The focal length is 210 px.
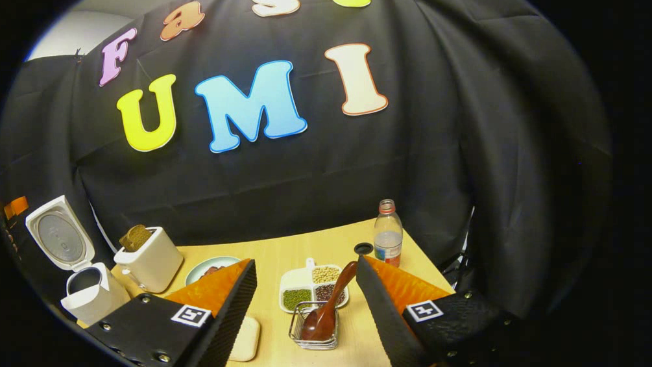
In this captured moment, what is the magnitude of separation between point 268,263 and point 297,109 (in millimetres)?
560

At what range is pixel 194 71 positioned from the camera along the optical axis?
1.771ft

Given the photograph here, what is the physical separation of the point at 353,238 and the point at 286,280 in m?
0.243

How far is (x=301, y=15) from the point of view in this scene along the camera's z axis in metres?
0.539

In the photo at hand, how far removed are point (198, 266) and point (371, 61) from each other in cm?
97.5

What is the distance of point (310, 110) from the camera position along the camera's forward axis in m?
0.661

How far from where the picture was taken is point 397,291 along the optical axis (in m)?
0.096

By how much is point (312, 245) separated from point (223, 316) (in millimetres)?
554

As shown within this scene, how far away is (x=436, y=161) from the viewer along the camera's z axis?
679 mm

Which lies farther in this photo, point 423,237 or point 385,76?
point 423,237

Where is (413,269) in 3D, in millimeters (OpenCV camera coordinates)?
(211, 231, 425)

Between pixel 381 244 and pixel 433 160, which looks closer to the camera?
pixel 381 244

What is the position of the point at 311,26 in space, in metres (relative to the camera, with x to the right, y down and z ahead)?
(-0.031, -0.650, 0.562)

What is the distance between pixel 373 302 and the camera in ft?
0.349

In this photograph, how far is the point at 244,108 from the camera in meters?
0.626

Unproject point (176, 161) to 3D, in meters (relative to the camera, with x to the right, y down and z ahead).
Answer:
(-0.556, -0.088, 0.630)

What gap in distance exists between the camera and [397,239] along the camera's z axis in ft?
1.248

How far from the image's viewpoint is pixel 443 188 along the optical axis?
690mm

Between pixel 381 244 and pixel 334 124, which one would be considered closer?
pixel 381 244

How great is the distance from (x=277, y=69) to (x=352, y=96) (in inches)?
11.05

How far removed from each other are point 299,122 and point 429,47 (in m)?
0.620
